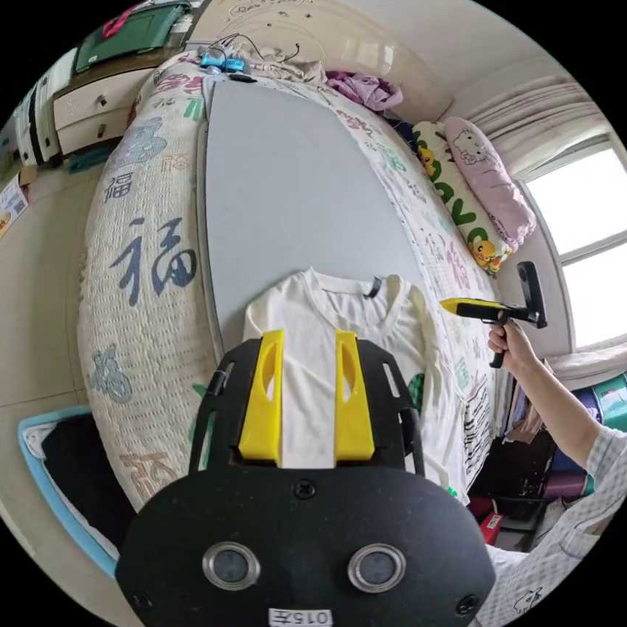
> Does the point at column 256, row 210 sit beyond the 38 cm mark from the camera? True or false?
False
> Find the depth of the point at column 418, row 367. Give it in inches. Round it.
12 in
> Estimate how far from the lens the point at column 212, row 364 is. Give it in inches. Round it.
7 in
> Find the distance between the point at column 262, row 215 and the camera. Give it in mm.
239 mm
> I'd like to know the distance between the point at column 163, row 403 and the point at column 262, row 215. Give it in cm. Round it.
24 cm
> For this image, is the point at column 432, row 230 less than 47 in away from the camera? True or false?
True
